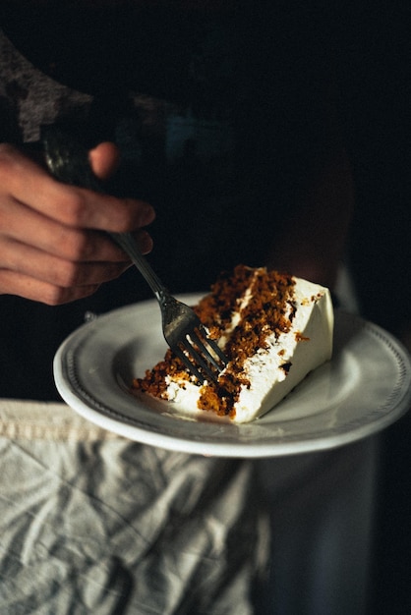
Q1. The slice of cake located at (251, 344) — how wide is it in reality? A rough figure will do.
A1. 8 cm.

Q2. Along its longest axis, how long is the slice of cake located at (251, 344)? A rough figure will do.
A2. 12 cm.

Q3. How far are the slice of cake located at (251, 344) and the silver fork located at (171, 307) from each other? A rough figure will do.
A3. 6 cm.

Q4. In the real world, how long is the fork handle located at (84, 177)? A rough figure will do.
A4. 11 cm.

